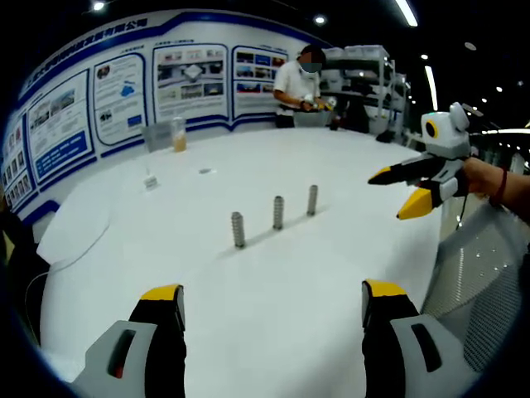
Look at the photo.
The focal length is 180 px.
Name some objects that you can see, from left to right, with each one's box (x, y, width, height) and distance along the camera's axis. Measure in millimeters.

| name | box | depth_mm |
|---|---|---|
| small white object | [144, 174, 14, 17] | 396 |
| clear plastic container | [171, 117, 15, 36] | 708 |
| metal spring | [231, 212, 14, 36] | 224 |
| metal spring | [273, 196, 11, 35] | 261 |
| metal spring | [306, 185, 12, 31] | 304 |
| plastic storage bin | [321, 70, 22, 21] | 2089 |

